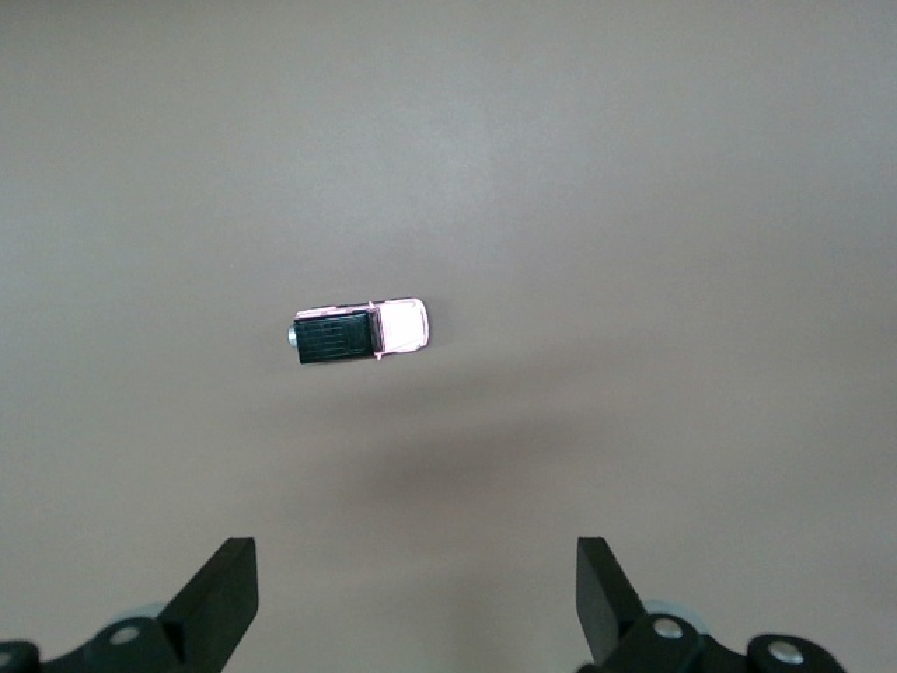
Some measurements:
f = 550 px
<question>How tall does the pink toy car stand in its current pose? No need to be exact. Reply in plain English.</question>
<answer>The pink toy car stands 4 cm high.</answer>
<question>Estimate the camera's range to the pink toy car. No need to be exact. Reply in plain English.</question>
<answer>The pink toy car lies at roughly 50 cm from the camera.</answer>
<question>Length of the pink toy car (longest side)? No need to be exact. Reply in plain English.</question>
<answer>Tip to tip, the pink toy car measures about 13 cm.</answer>
